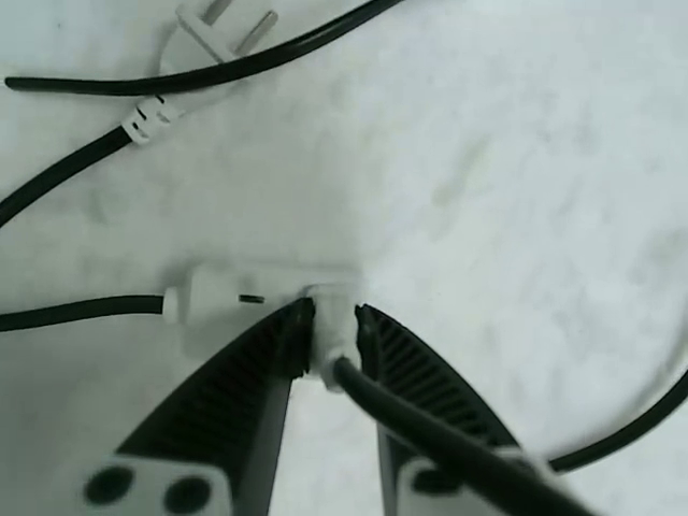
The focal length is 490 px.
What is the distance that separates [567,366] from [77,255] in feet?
0.48

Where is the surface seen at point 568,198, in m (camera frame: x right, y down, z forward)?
(0.067, -0.015, 0.142)

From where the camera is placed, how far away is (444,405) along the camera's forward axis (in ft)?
0.31

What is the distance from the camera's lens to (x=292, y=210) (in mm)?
142

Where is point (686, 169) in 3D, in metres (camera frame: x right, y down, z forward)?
(0.100, -0.024, 0.141)

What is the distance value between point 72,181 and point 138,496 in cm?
10.1

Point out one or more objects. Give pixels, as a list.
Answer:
- small white connector [330,292]

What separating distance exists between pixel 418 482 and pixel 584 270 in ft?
0.31

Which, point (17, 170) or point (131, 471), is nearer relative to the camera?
point (131, 471)

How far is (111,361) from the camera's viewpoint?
0.14m

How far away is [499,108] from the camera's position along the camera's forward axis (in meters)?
0.14

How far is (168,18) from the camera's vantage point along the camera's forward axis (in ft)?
0.45

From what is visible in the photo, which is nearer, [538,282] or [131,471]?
[131,471]

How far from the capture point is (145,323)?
14.4cm

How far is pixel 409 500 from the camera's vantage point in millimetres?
73

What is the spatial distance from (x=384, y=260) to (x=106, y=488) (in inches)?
3.60

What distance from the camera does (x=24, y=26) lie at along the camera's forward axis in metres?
0.14
